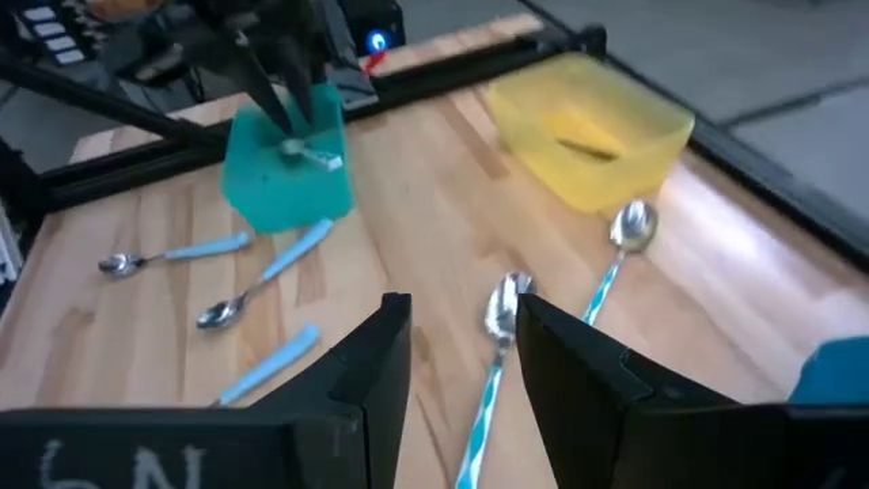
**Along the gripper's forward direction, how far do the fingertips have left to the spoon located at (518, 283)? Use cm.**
Estimated 22.6 cm.

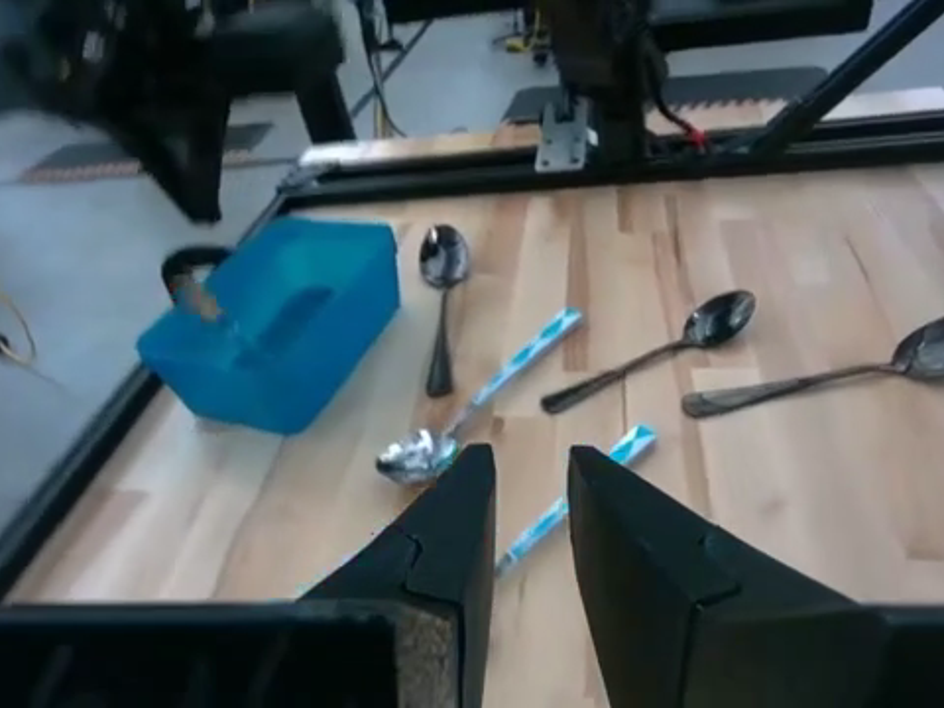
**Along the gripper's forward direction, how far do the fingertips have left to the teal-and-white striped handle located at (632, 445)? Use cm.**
Estimated 23.9 cm.

